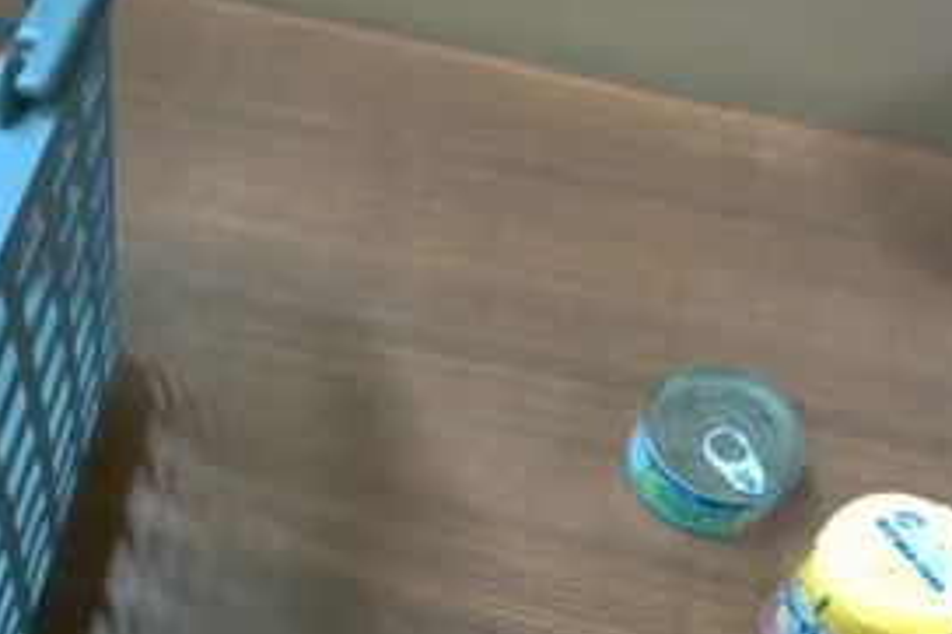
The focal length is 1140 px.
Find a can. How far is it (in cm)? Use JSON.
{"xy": [719, 450], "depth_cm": 51.7}
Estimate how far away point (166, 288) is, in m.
0.606
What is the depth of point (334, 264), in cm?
62.1
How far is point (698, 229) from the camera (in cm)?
64.7
